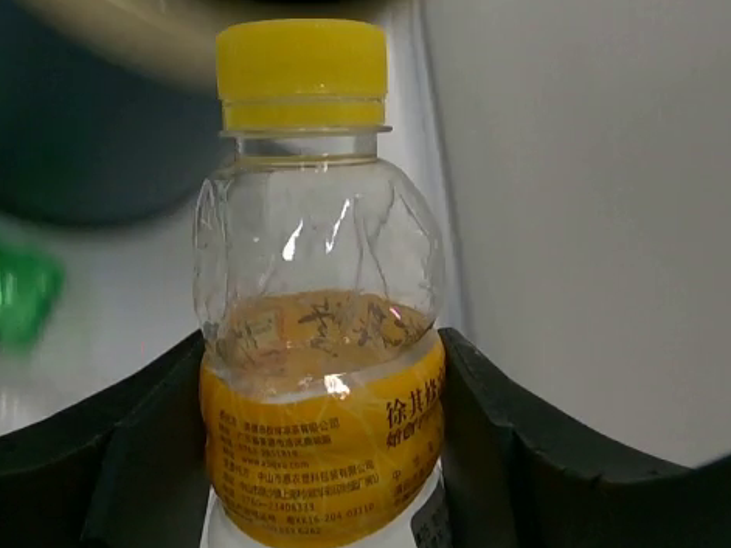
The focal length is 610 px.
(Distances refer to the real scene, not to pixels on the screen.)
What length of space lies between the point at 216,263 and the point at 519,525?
6.8 centimetres

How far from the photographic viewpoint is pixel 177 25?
188 mm

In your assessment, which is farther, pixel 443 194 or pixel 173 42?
pixel 443 194

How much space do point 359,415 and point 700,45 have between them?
42.6 cm

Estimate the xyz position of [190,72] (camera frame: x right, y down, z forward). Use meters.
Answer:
(-0.059, -0.068, 0.201)

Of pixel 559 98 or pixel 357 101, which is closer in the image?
pixel 357 101

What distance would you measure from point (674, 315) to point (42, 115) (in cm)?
41.1

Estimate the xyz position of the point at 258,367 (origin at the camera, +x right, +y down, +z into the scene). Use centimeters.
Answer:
(-1.9, 1.6, 10.6)

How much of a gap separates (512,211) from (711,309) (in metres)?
0.191

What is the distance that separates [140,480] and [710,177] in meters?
0.428

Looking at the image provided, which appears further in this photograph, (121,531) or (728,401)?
(728,401)

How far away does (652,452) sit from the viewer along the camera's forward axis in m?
0.450

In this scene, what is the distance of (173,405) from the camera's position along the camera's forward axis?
0.339 feet

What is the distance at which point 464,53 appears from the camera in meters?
0.601

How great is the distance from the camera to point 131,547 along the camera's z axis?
86mm

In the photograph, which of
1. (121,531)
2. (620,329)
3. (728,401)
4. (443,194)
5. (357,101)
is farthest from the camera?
(443,194)

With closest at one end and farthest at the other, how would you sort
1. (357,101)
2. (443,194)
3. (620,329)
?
(357,101) < (620,329) < (443,194)

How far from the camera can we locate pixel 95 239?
0.417 metres

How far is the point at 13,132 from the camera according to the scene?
0.885ft

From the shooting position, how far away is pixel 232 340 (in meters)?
0.110

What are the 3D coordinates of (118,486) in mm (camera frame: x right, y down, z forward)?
(-33, 28, 81)

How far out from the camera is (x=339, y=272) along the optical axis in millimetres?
107

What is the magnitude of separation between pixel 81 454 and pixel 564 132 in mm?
499
